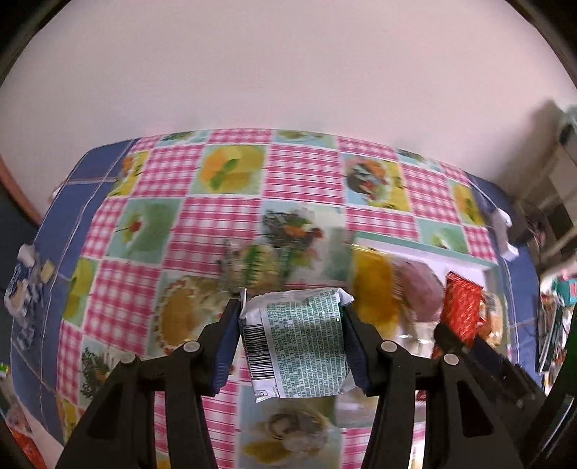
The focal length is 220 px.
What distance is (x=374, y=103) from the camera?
0.325 meters

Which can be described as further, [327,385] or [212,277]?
[212,277]

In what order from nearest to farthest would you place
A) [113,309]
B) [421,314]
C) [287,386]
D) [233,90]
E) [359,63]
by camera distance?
[287,386] → [421,314] → [113,309] → [359,63] → [233,90]

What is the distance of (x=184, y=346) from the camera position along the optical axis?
0.074 m

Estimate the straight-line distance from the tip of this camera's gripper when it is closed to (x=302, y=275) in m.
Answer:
0.143

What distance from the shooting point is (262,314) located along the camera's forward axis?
0.343 ft

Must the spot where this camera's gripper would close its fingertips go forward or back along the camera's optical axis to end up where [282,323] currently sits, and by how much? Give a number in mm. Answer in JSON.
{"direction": "back", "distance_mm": 27}

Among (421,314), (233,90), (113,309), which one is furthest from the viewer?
(233,90)

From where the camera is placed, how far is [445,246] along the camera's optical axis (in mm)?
305

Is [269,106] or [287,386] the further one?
[269,106]

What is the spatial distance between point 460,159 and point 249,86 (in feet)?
1.642

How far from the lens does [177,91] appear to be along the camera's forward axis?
1.044 feet

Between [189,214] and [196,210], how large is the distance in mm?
12

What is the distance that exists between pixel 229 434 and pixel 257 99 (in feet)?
1.684

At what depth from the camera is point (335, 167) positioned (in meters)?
0.357

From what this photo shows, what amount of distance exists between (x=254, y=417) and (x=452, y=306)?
228 mm

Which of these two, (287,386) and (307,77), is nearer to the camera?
(287,386)

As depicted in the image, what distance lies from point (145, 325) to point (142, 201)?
21.2cm

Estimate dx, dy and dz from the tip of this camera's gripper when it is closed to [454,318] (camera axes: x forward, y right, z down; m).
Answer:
(0.013, 0.143, 0.026)

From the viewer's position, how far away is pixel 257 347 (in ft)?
0.333

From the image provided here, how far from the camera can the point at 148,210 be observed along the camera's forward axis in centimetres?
31.0

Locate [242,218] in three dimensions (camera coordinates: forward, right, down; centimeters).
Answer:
(30.7, -6.4, -4.2)

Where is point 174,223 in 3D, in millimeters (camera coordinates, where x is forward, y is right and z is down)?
(300, -170, -37)

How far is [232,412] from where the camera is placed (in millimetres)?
190

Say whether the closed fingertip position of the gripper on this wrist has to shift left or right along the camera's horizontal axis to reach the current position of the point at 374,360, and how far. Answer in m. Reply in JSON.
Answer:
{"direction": "right", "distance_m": 0.033}

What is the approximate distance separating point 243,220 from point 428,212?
31.5cm

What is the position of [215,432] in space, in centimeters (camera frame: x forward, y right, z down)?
(17.5, -8.1, 20.8)
